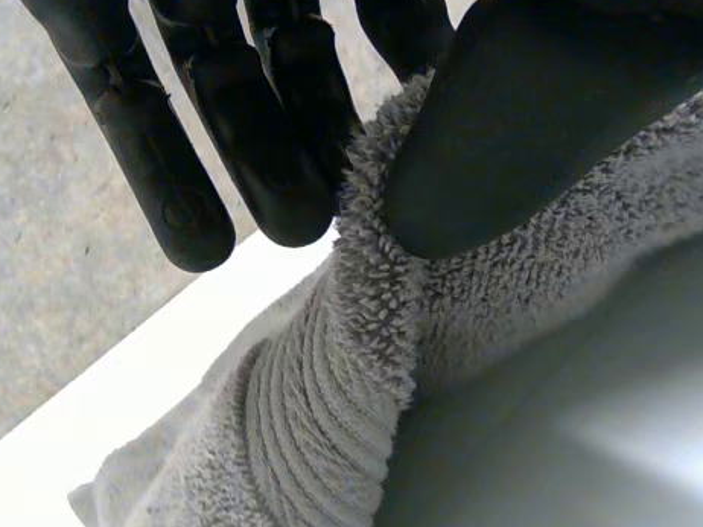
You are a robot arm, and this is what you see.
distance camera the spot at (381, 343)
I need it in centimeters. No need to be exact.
10

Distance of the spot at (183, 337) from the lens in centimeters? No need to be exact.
57

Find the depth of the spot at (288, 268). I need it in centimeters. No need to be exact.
56

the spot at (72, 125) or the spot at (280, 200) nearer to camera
spot at (280, 200)

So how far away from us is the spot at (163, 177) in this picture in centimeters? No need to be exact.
12

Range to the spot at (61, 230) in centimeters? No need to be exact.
63

